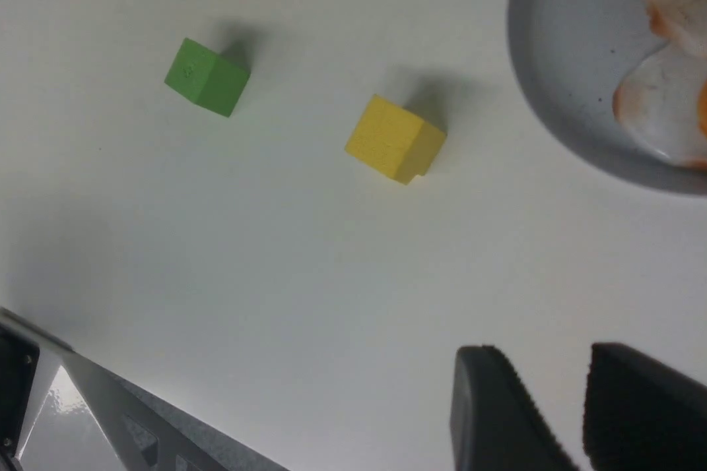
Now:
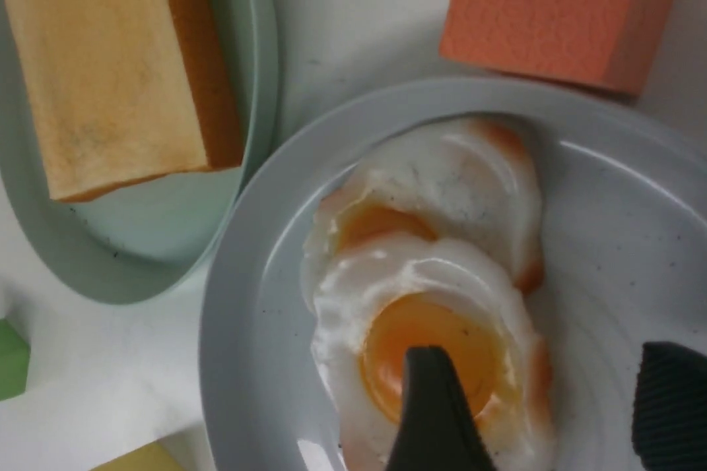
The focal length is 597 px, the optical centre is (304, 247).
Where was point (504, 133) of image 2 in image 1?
out of view
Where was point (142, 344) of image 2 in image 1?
[403, 32]
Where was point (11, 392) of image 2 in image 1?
[223, 106]
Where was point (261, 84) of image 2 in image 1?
out of view
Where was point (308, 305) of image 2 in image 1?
out of view
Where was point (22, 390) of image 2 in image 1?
[229, 110]
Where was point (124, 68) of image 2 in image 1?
out of view
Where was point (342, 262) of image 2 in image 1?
out of view
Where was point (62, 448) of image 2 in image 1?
[268, 151]
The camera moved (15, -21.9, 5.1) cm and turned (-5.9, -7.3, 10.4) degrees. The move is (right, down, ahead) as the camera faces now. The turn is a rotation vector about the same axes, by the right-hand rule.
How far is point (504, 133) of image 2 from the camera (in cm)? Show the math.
Match in image 1: out of view, so can't triangulate
Estimated depth ≈ 15.0 cm
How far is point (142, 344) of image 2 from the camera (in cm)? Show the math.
Match in image 1: (403, 32)
Lens distortion: small
With the camera's turn undone = (403, 32) rotated by (5.9, 7.3, -10.4) degrees = (440, -70)
Disparity in y = -70 − 344 = -414 px
Pixels from centre = -70 − 247 = -317 px
Depth = (focal length × move down − pixels from centre × move ahead) ÷ disparity = (597 × (-21.9) − (-317) × 5.1) ÷ (-414) = (-13074.3 − (-1616.7)) ÷ (-414) = -11457.6 ÷ (-414) = 27.7 cm
